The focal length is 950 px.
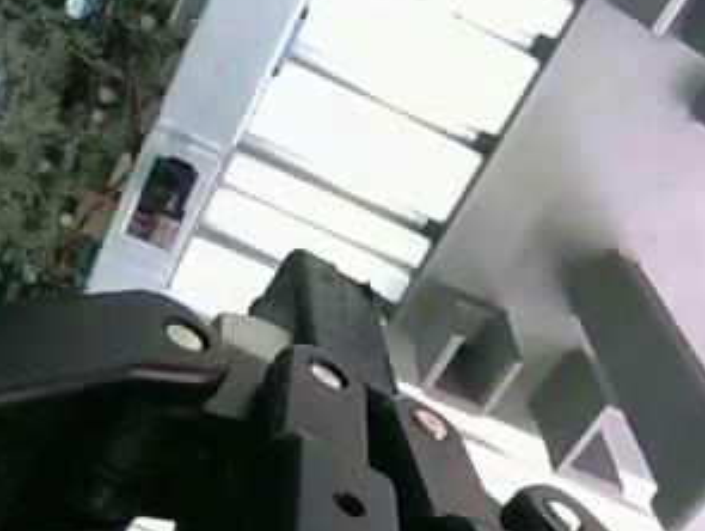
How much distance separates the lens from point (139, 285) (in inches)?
7.93

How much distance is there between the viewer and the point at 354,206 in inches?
14.99

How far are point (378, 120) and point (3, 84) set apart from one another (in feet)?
0.450

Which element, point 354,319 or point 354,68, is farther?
point 354,68

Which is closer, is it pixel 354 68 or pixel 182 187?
pixel 182 187

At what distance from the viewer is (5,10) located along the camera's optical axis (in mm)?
320

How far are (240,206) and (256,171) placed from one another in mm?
16

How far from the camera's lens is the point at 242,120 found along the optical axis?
187mm

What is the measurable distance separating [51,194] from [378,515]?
284 mm

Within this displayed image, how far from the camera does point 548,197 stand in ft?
1.240

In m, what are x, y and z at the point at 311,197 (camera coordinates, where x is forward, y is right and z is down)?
(0.377, -0.017, -0.026)

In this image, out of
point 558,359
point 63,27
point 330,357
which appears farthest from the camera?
point 558,359

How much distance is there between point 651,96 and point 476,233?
7.9 cm

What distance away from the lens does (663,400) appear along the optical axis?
0.313 metres

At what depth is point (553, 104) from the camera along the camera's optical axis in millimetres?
362

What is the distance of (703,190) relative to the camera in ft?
1.244

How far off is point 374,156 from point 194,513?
0.270m

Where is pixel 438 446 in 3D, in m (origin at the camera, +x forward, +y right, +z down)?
(0.126, 0.011, 0.024)

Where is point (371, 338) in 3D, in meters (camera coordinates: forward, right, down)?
(0.150, 0.003, 0.012)

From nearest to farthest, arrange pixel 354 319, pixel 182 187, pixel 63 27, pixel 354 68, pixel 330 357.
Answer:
1. pixel 330 357
2. pixel 354 319
3. pixel 182 187
4. pixel 63 27
5. pixel 354 68

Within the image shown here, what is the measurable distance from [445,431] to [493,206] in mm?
255

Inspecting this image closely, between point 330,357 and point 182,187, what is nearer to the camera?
point 330,357

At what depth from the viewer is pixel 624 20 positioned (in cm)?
35.1
